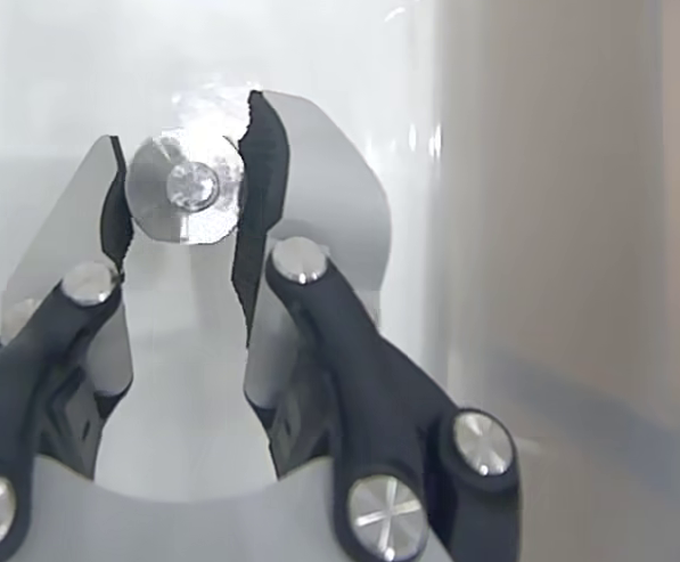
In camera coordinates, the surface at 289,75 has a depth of 6 inches.
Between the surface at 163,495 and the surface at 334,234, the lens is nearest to the surface at 334,234.
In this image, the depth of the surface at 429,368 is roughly 7 inches.
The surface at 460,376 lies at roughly 7 inches from the camera.
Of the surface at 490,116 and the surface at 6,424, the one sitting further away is the surface at 490,116.
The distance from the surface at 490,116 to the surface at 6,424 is 5 inches.
